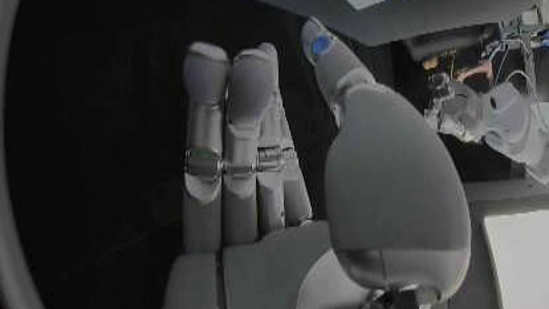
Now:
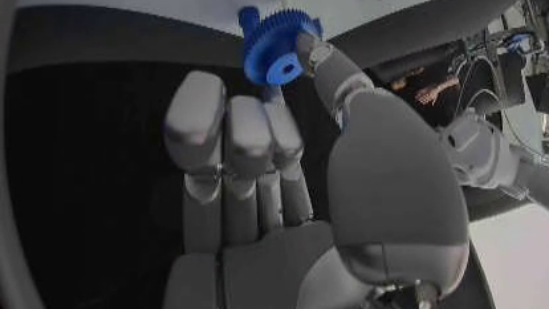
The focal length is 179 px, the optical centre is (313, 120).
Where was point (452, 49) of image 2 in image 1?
[487, 34]
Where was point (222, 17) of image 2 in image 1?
out of view
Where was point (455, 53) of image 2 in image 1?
[488, 39]
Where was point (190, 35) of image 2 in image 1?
out of view
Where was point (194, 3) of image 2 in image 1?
out of view
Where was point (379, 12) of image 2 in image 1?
out of view
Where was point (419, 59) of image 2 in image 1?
[454, 39]
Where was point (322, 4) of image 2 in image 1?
out of view
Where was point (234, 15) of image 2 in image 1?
out of view
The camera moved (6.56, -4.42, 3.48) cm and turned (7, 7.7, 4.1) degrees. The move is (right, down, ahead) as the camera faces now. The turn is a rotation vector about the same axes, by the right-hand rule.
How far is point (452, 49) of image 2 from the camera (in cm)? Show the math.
In image 1: (487, 34)
Lens distortion: too large to triangulate
Depth: about 105.4 cm
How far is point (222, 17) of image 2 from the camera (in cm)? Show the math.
In image 1: out of view, so can't triangulate
Depth: about 15.3 cm
